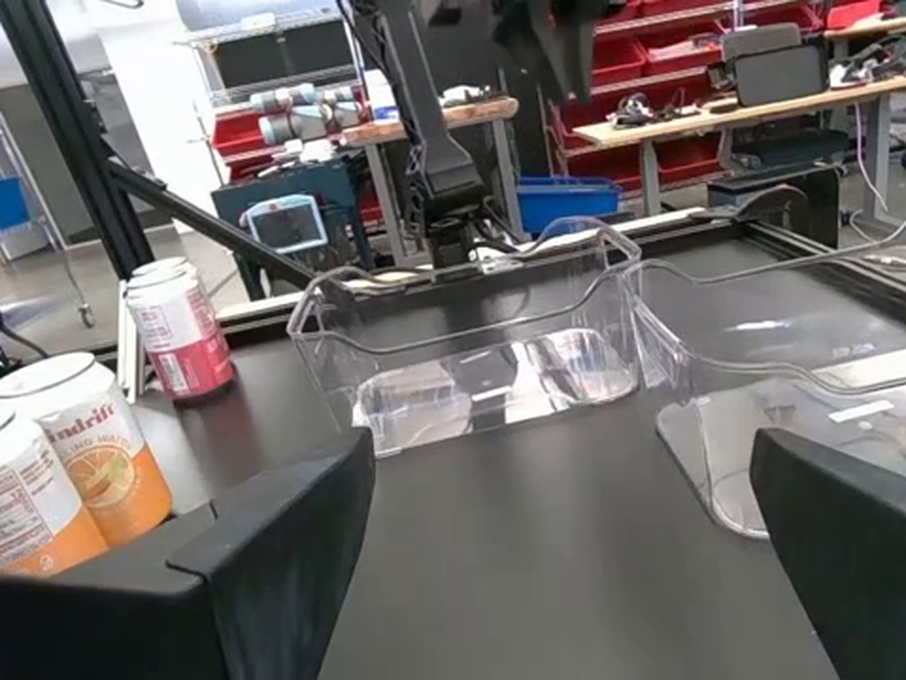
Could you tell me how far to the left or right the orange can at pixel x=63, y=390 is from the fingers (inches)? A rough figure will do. Left: 11 inches
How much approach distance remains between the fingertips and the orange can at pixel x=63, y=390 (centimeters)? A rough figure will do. 23 centimeters
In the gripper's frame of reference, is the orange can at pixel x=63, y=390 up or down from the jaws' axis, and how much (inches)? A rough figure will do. Down: 4 inches
